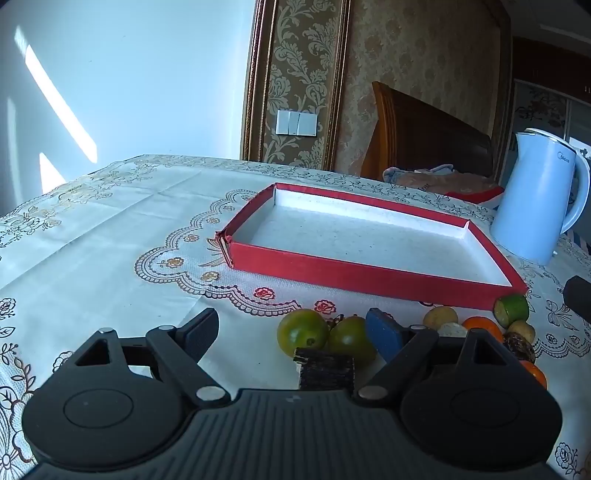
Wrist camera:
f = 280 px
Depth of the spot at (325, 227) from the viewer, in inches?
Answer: ~14.3 inches
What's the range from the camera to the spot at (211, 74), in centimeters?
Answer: ~76.0 centimeters
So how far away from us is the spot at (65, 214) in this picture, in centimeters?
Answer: ~32.2 centimeters
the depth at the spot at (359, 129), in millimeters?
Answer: ~1201 millimeters
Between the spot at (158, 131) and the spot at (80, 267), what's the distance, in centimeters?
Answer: ~72.8 centimeters
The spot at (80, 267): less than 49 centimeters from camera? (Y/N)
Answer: Y
